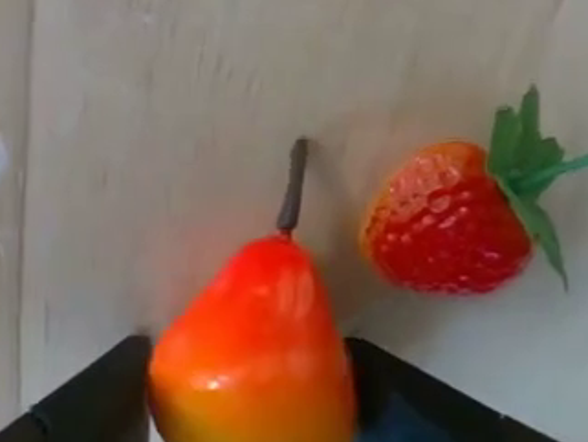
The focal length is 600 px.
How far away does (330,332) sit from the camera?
8.9 cm

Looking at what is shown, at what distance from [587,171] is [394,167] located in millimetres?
32

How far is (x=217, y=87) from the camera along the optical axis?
0.301ft

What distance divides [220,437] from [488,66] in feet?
0.225

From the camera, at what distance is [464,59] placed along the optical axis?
0.321ft

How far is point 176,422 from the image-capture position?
8.4cm

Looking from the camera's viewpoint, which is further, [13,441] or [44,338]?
[44,338]

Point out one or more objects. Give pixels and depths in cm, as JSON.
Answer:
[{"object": "strawberry", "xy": [444, 219], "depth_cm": 8.6}, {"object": "orange-red pear", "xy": [255, 365], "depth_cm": 8.1}]

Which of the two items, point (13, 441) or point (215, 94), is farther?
point (215, 94)

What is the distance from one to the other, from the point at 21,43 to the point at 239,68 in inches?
1.29

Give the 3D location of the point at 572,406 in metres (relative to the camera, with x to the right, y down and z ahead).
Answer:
(0.053, 0.036, 0.122)

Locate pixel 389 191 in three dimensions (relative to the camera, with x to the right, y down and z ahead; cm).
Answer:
(1.3, -0.4, 9.1)

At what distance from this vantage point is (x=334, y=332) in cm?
9.0

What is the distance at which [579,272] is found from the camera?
0.113m

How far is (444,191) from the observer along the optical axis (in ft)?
0.278

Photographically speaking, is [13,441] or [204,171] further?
[204,171]

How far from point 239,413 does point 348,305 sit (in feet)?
0.109

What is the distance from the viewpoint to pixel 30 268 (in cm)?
9.4
